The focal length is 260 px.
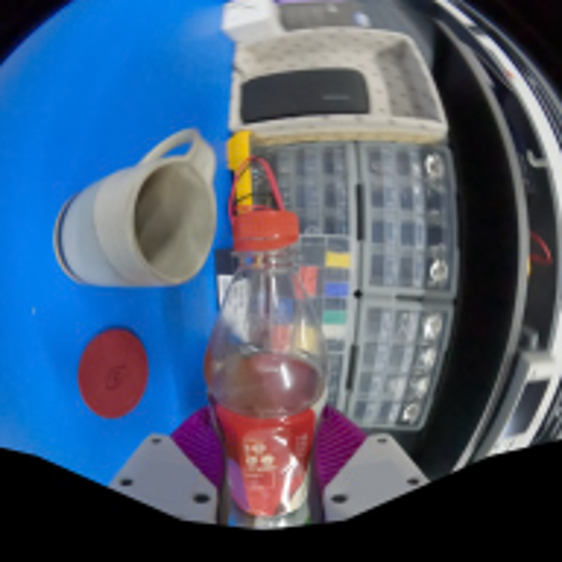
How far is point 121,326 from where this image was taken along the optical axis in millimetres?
201

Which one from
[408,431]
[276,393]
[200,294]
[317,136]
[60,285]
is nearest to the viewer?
[276,393]

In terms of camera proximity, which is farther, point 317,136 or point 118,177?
point 317,136

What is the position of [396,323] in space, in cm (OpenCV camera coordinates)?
(20.5, 7.2, 41.4)

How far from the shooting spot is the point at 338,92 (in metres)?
0.304

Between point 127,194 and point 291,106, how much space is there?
34.0 centimetres

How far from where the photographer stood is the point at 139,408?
8.27 inches

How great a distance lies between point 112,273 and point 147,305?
0.123 m

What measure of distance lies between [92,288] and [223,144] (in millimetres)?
299

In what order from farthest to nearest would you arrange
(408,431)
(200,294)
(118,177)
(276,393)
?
(408,431), (200,294), (118,177), (276,393)

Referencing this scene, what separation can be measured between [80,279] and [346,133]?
0.410 metres

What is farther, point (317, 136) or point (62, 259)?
point (317, 136)

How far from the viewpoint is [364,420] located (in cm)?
45.6

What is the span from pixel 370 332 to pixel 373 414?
0.183m

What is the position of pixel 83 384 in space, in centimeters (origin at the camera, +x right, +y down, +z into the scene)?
(-16.3, 8.4, 15.0)

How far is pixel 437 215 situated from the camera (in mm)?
370

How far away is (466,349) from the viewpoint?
404mm

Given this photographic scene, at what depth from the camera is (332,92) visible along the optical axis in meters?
0.306

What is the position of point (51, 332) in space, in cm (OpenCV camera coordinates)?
(-17.0, 3.5, 12.7)

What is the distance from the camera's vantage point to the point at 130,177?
0.109m

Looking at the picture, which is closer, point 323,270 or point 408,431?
point 323,270

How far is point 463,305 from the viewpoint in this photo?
460mm

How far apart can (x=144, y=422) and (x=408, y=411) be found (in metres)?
0.474
